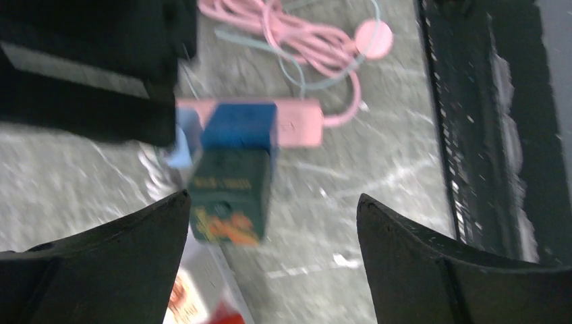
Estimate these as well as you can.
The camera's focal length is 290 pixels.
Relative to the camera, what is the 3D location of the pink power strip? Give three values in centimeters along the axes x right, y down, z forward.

[1.6, -4.7, 29.0]

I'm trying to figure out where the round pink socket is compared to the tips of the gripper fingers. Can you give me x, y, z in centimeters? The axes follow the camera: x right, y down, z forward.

[10.1, -13.6, 13.9]

